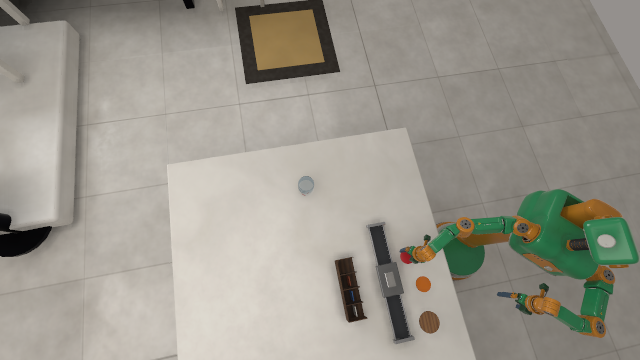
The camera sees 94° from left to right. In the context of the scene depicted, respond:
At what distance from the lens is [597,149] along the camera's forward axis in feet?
8.545

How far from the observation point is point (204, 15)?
9.066ft

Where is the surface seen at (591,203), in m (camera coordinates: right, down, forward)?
(1.039, 0.090, 1.141)

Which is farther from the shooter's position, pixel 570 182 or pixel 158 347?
pixel 570 182

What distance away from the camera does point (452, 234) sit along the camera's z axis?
49.80 inches

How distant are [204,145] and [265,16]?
1.375 m

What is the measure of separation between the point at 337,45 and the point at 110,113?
2.023m

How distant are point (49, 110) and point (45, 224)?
85.1 cm

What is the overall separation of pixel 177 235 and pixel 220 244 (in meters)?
0.220

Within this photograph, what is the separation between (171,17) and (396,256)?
111.91 inches

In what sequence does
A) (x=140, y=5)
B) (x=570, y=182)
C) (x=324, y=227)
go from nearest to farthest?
(x=324, y=227), (x=570, y=182), (x=140, y=5)

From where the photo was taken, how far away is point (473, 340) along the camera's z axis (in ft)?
6.896

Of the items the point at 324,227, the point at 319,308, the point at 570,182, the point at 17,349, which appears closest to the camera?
the point at 319,308

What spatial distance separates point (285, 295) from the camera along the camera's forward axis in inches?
56.79

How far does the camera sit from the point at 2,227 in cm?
193.2

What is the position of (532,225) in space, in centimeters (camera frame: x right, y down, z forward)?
(87.6, 18.8, 122.9)

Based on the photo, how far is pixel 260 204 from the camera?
1562 millimetres

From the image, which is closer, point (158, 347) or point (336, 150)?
point (336, 150)

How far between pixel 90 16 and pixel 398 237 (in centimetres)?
324.9

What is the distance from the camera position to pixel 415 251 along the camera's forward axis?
132.0 centimetres

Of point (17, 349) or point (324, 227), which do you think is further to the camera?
point (17, 349)

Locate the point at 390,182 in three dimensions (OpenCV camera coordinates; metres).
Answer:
(0.388, 0.014, 1.640)

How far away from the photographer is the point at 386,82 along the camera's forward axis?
2672 mm
